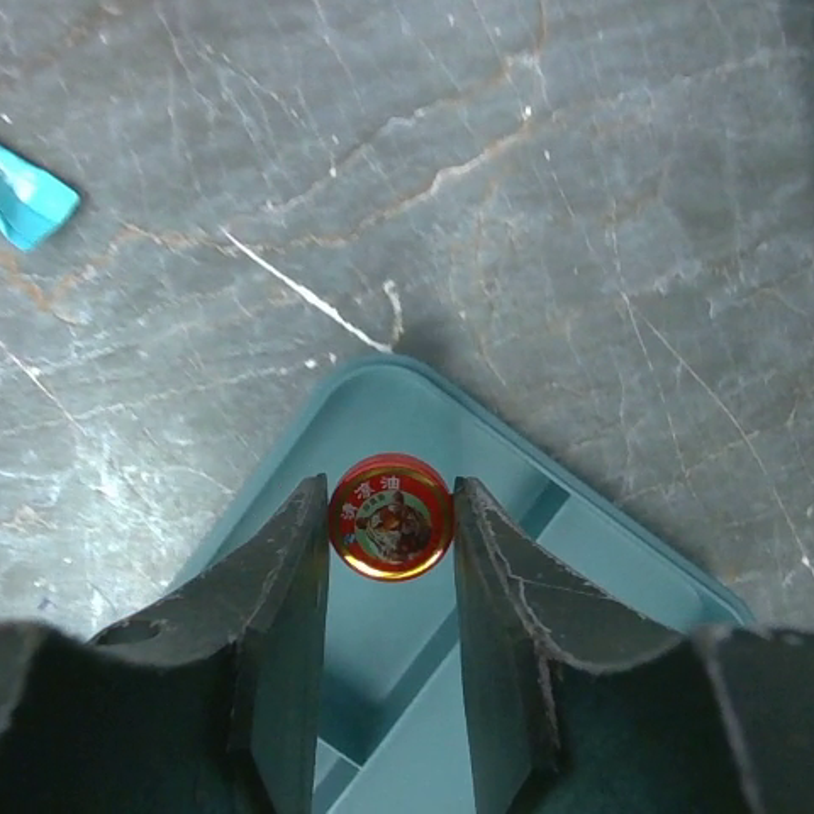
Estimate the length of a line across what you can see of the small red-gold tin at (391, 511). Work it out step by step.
True size ~ 2.6 cm
Edges: (391, 453), (391, 580)
Size in pixels = 580 - 453 = 127 px
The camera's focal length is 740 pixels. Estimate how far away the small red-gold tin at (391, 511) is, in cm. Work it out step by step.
Depth = focal length * true size / size in pixels = 740 * 2.6 / 127 = 15.1 cm
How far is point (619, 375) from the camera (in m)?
0.235
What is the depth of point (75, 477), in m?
0.236
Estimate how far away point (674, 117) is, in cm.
22.9
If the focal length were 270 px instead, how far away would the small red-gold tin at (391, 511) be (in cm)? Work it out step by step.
Depth = focal length * true size / size in pixels = 270 * 2.6 / 127 = 5.5 cm
